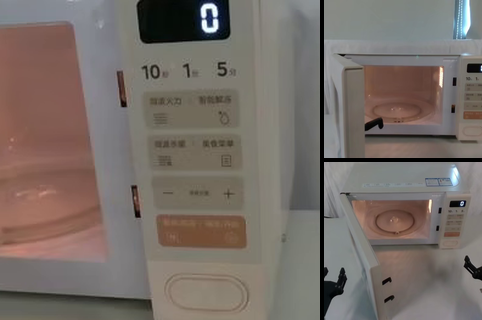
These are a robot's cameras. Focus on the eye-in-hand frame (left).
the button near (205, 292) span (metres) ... 0.06
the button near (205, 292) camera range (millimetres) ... 324
